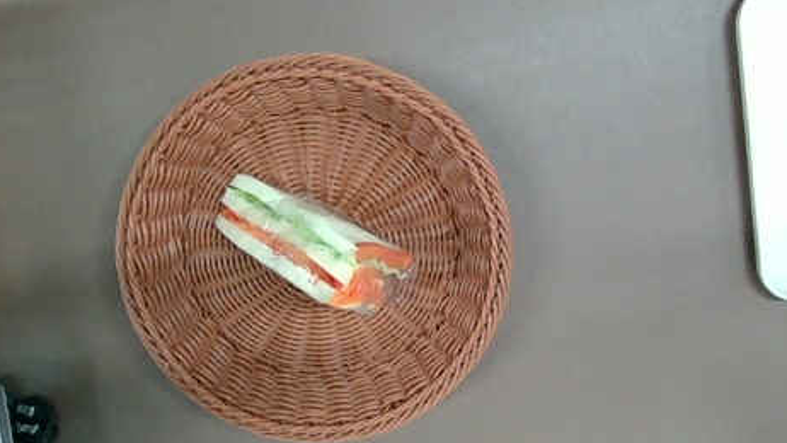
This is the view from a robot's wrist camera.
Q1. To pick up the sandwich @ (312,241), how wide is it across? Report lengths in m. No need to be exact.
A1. Best guess: 0.06 metres.

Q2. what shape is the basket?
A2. it's round.

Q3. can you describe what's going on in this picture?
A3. a wrapped sandwich is sitting in a round brown woven basket on a plain greyish surface, seen from above. part of a white object with rounded corners shows at the right edge, and something black pokes in at the bottom left.

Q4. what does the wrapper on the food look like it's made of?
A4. it looks like clear plastic.

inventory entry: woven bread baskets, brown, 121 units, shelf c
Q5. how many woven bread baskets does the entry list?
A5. it lists 121 units.

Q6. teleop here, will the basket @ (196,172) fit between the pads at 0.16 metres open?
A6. no

